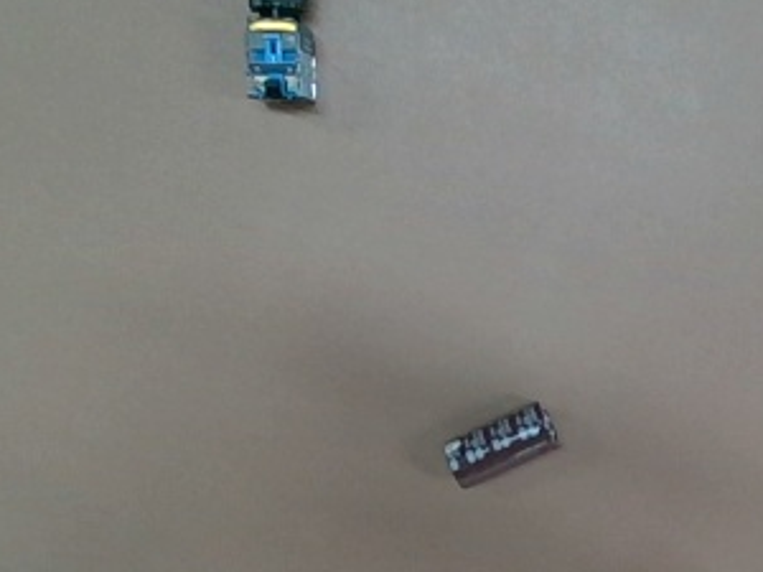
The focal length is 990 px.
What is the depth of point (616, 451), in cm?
58.6
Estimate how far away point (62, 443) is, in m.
0.595
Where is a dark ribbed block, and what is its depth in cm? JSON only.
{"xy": [504, 443], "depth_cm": 56.1}
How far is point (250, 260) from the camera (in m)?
0.570
